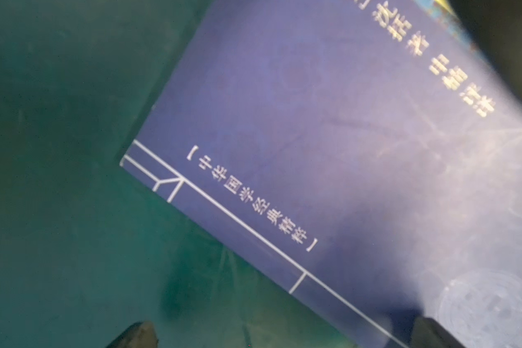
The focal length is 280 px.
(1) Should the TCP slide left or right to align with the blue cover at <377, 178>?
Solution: right
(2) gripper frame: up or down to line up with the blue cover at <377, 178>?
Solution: up
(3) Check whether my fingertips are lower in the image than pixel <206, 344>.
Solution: no
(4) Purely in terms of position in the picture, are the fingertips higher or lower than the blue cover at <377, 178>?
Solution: lower
